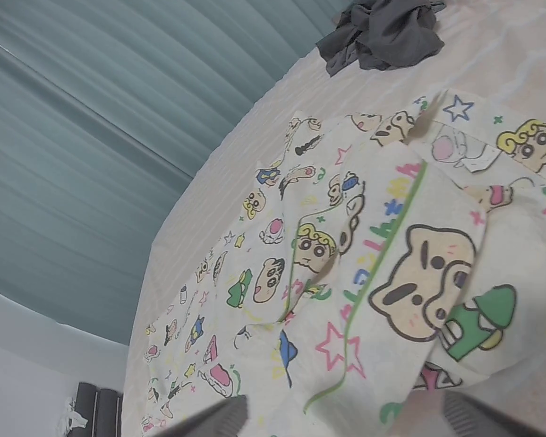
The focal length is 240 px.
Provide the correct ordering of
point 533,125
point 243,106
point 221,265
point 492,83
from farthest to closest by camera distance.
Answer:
point 243,106
point 221,265
point 492,83
point 533,125

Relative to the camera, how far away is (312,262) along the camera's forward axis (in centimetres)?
18.7

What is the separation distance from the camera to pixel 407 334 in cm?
8.2

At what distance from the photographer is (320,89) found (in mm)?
518

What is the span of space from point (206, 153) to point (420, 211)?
5.157ft

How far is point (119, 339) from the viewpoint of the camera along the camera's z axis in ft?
6.690

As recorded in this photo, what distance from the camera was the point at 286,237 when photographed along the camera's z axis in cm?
24.6

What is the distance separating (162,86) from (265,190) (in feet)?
4.412

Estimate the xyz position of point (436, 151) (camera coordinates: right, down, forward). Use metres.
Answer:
(0.125, -0.060, 0.169)

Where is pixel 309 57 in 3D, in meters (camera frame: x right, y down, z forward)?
(0.115, -0.672, 0.954)

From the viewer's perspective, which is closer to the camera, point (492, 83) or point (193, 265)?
point (492, 83)

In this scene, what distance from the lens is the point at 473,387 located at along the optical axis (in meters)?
0.065

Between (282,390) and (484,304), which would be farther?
(282,390)

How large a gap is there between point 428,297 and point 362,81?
15.81 inches

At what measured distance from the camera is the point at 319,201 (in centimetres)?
24.5

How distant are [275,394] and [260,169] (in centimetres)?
32.4

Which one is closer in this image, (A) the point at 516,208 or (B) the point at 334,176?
(A) the point at 516,208

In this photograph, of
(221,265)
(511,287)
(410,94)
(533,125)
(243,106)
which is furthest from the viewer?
(243,106)

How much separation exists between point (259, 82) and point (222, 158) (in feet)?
2.505

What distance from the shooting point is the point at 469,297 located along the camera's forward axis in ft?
0.262

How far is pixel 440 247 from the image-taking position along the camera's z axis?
0.086 m

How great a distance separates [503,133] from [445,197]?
94 mm

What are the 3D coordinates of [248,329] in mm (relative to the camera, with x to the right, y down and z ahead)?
(-24, 93, 198)
